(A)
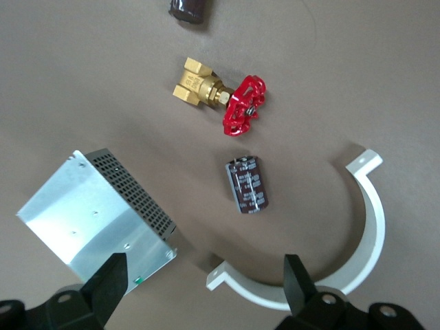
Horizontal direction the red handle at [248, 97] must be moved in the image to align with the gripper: left.
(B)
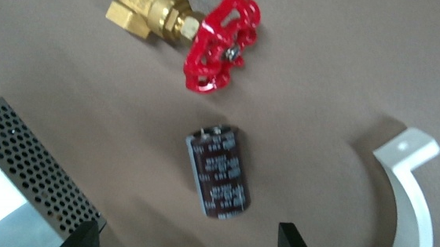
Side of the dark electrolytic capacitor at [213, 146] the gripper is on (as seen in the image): left
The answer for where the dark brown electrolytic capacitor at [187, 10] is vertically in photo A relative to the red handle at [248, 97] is up.
